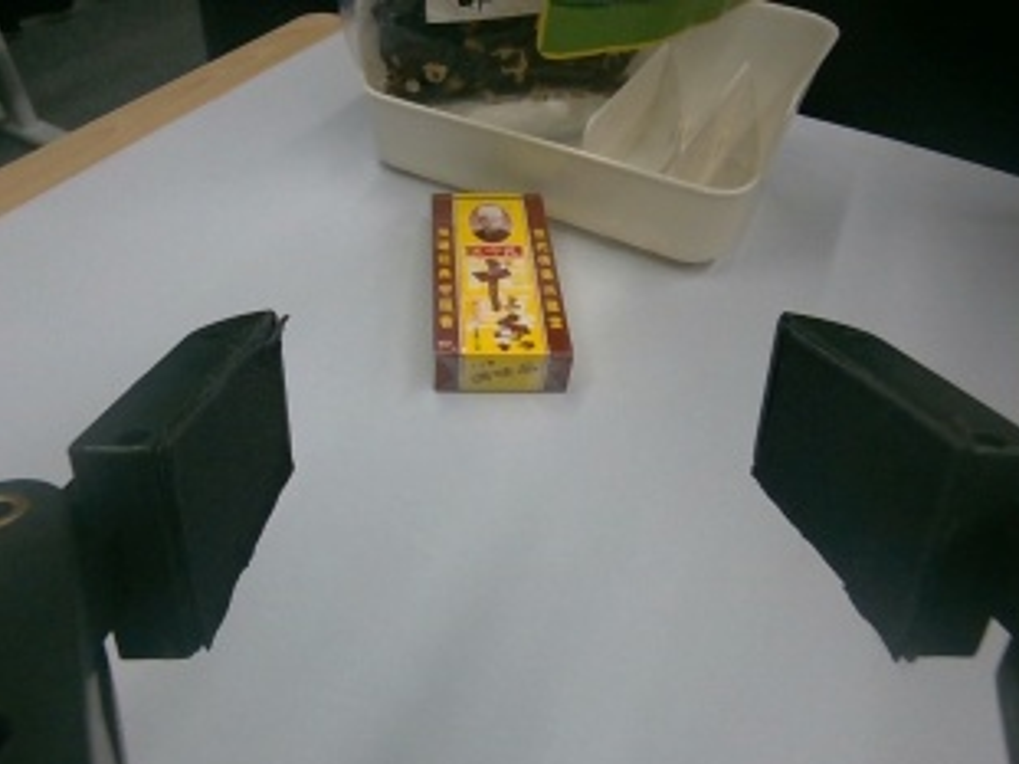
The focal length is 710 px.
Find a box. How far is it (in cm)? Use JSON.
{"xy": [502, 345], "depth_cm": 30.0}
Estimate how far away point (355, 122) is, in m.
0.47
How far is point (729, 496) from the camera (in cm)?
28.2
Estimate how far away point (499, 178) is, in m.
0.39
